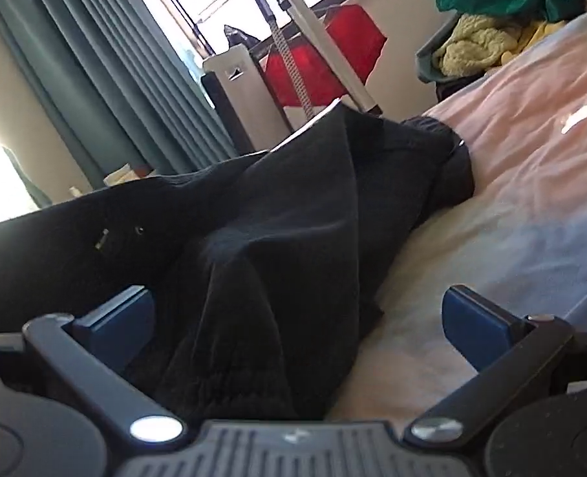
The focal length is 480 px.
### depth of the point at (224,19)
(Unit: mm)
1974 mm, roughly.

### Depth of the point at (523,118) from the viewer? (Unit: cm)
Maybe 42.4 cm.

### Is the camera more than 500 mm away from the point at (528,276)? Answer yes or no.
No

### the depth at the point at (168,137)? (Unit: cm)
That's 208.6 cm.

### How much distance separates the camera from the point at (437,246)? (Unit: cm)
It's 36.4 cm away.

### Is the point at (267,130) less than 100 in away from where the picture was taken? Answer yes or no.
Yes

